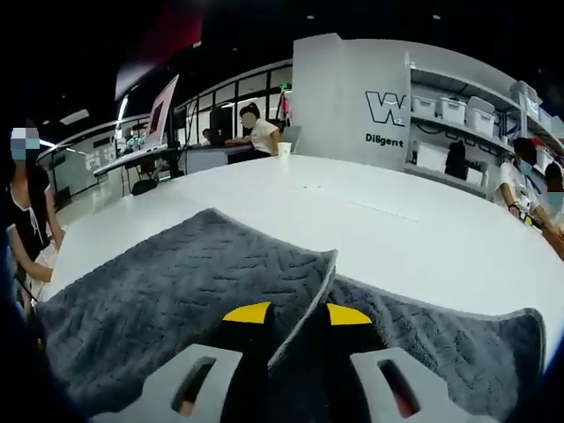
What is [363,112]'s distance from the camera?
2.111 m

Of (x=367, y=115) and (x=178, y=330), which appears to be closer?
(x=178, y=330)

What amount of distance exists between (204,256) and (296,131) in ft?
7.206

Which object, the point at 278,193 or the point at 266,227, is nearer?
the point at 266,227

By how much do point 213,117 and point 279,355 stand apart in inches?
117.10

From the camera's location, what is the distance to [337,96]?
2155mm

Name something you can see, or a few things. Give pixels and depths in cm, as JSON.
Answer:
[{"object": "paper cup", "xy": [284, 149], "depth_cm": 88.5}, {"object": "towel", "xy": [176, 282], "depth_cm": 14.0}, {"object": "white table", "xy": [397, 221], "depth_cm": 28.5}]

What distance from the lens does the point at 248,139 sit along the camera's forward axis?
86.21 inches

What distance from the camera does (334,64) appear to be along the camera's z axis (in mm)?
1928

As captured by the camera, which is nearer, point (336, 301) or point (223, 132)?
point (336, 301)

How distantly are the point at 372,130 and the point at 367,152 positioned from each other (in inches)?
12.88

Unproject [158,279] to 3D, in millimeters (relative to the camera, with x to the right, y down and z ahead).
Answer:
(-132, 58, 140)

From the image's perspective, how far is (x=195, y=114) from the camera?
4355 millimetres

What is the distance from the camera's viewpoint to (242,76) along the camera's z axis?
10.864ft

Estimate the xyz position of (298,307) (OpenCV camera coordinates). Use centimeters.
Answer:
(0.4, 6.4, 12.7)

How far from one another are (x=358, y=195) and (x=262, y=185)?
233mm

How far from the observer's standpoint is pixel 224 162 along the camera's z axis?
2.008 m

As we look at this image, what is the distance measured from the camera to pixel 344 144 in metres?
2.433
